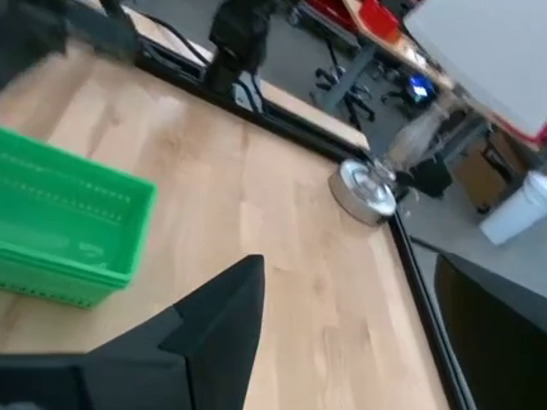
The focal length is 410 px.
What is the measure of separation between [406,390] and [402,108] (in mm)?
3871

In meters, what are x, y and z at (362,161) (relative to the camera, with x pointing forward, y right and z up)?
(0.807, 0.178, 0.086)

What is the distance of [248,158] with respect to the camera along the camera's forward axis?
639mm

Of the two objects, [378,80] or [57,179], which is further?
[378,80]

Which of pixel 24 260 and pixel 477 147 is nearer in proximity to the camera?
pixel 24 260

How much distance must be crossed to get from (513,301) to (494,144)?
4054mm

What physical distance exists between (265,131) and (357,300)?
337mm

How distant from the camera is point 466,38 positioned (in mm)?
476

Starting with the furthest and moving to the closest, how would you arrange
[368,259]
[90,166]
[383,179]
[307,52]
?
[307,52] > [383,179] > [368,259] > [90,166]

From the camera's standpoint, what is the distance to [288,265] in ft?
1.71

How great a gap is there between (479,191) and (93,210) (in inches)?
144.59

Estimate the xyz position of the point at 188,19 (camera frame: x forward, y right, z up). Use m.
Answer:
(2.878, -0.583, 1.285)

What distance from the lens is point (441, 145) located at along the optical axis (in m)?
3.20

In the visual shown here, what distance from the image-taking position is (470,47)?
474 mm

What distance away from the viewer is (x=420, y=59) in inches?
97.40

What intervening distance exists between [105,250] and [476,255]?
2928 mm

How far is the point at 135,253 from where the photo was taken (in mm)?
334

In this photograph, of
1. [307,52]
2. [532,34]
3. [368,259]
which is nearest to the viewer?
[532,34]

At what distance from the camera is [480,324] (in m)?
0.08

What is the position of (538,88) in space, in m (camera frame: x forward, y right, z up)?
(0.474, 0.326, 0.144)

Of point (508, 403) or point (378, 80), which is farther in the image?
point (378, 80)

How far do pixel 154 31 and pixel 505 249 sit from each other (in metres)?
3.28

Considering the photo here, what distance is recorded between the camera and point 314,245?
1.887ft
